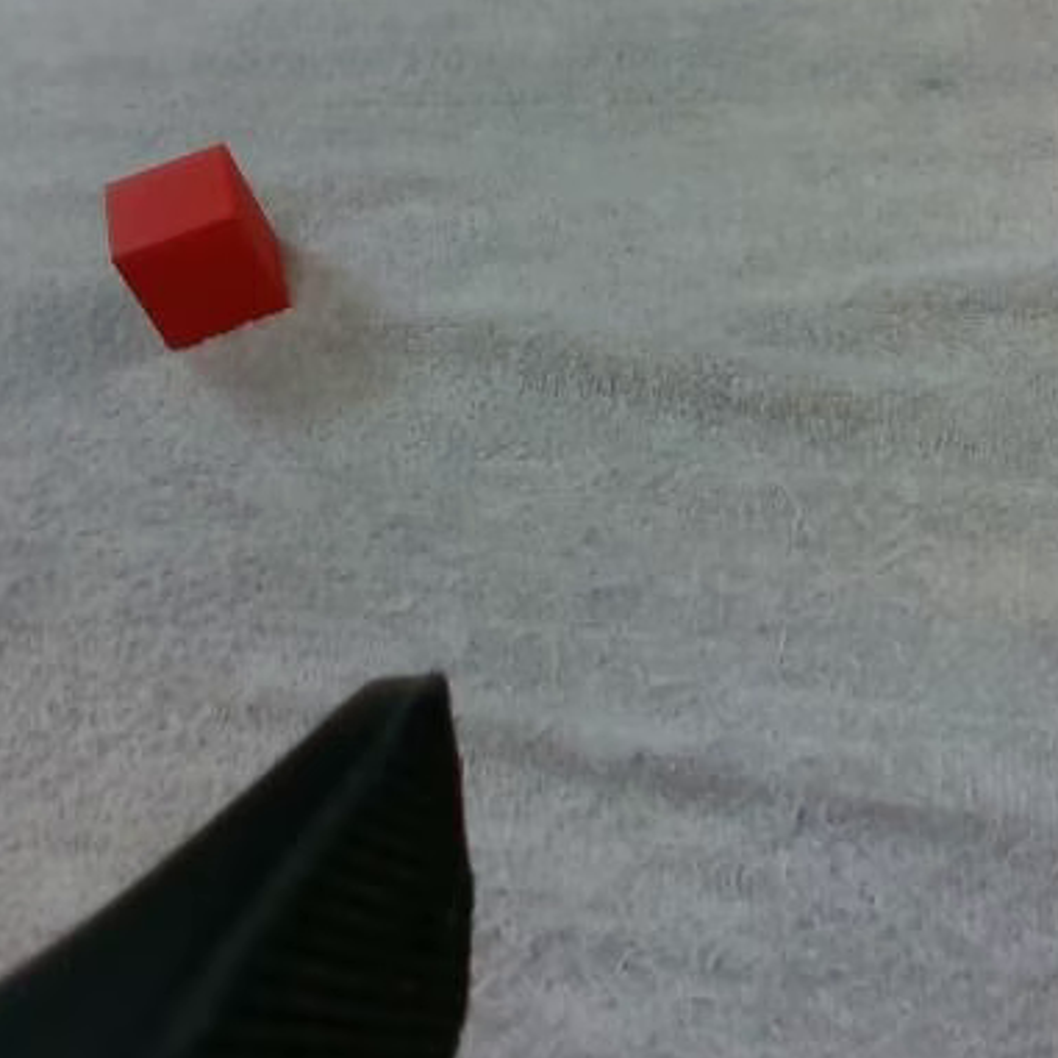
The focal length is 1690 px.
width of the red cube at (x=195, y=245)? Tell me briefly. I'd say 0.044 metres.
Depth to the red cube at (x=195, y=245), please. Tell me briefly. Around 0.503 metres.
